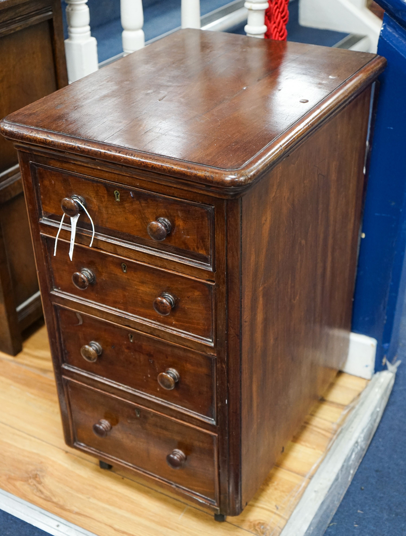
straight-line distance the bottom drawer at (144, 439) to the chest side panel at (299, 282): 0.40 m
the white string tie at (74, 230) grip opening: 0.06 m
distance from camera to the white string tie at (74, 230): 1.57 m
